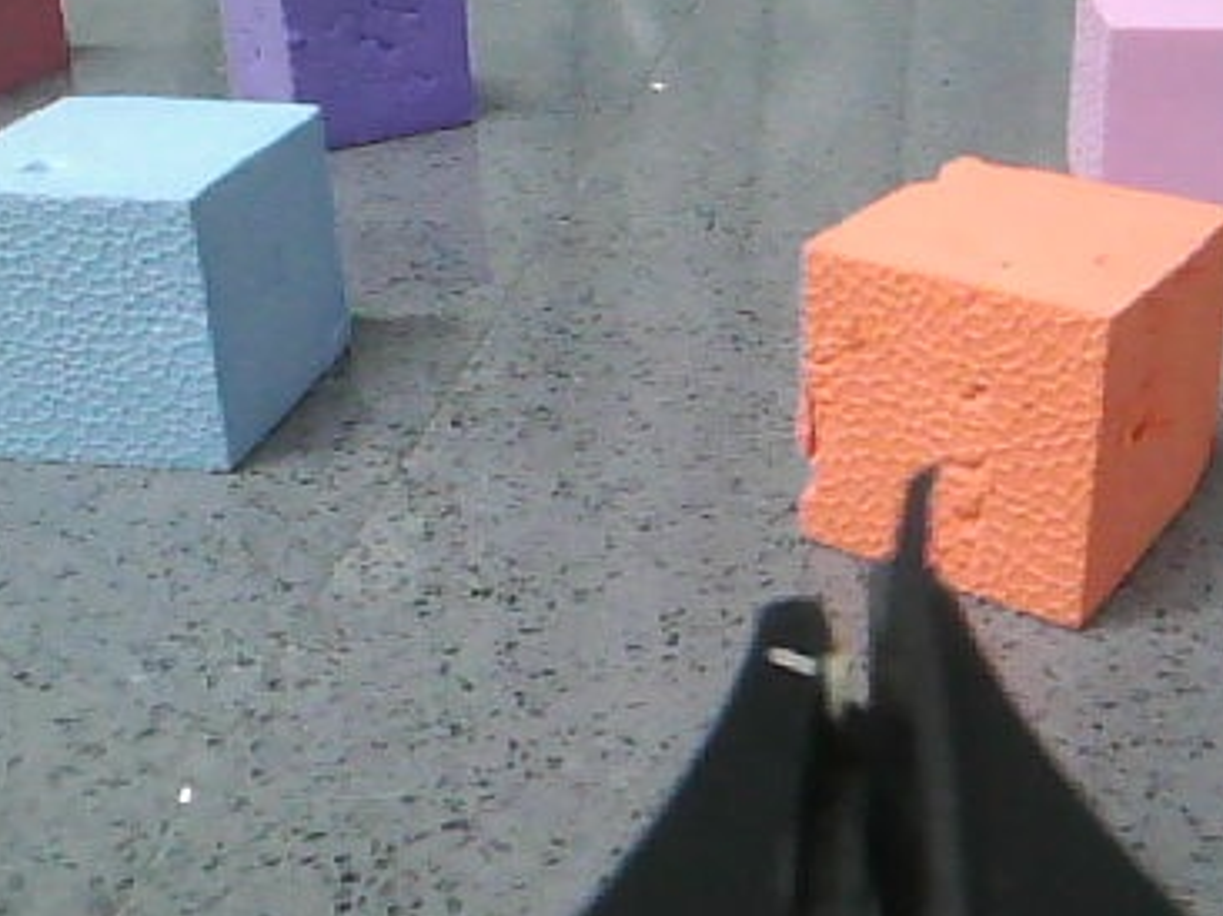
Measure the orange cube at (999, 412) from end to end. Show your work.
True size ≈ 8.2 cm
Edge pixels: (973, 589), (1035, 173)
Size in pixels = sqrt((1035 - 973)^2 + (589 - 173)^2) = 421 px
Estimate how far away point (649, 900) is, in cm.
7.7
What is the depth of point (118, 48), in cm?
62.8
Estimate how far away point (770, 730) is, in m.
0.09
